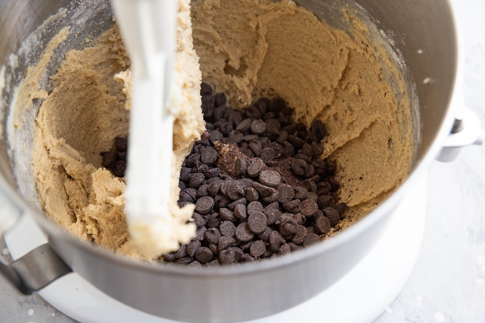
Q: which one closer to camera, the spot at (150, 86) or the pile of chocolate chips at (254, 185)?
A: spot at (150, 86)
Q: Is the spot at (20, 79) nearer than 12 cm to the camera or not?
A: No
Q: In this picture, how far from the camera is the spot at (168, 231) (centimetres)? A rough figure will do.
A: 25
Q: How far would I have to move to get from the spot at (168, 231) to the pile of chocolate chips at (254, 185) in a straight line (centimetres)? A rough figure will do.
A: 8
